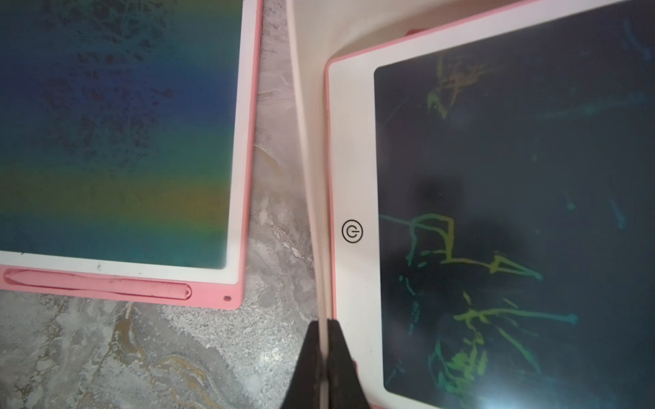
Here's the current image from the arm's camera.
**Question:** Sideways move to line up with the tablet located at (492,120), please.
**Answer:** Should be 7.8 centimeters to the right.

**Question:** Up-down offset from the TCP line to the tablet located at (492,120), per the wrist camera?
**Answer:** 7.1 centimeters up in the tool frame.

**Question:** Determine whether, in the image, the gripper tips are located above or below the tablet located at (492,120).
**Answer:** In the image, the gripper tips are below the tablet located at (492,120).

